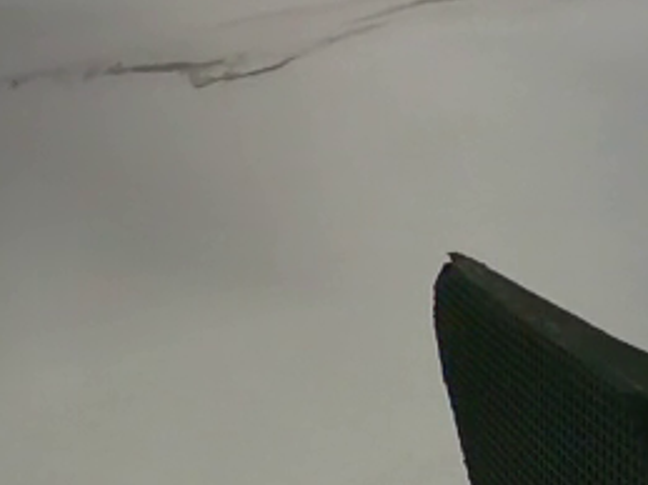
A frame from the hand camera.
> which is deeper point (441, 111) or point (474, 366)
Point (441, 111).
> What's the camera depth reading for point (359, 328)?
Approx. 27.1 centimetres.
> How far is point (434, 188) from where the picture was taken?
Approx. 28.8 centimetres.
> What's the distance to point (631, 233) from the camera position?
Approx. 31.4 centimetres.
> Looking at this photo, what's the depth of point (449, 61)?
Approx. 29.7 centimetres.
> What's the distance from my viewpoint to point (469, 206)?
Approx. 29.2 centimetres.
